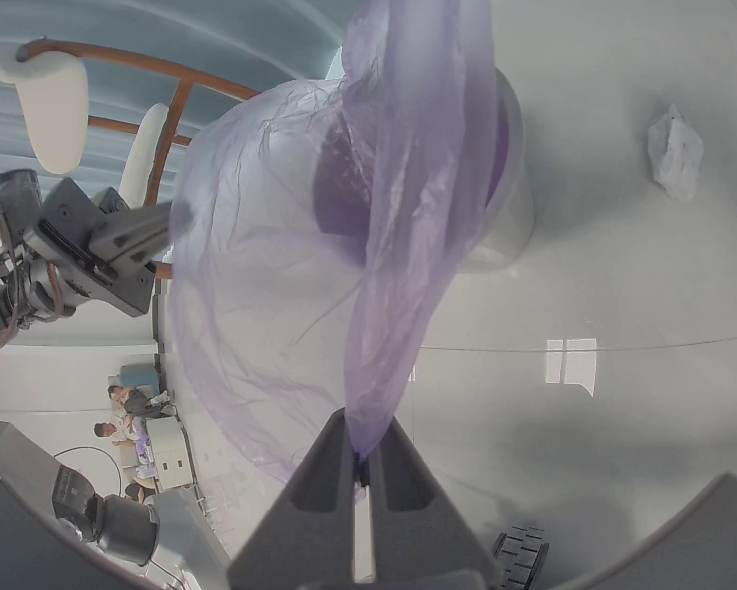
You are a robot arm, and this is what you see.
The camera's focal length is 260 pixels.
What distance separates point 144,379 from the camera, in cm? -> It's about 250.6 centimeters away.
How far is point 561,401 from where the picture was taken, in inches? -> The camera is 11.8 inches from point 561,401.
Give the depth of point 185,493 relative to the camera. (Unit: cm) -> The depth is 179.7 centimeters.
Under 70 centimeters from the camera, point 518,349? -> Yes.
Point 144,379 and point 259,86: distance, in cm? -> Roughly 346.4 centimeters in a straight line.
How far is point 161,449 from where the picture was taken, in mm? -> Depth: 1732 millimeters.
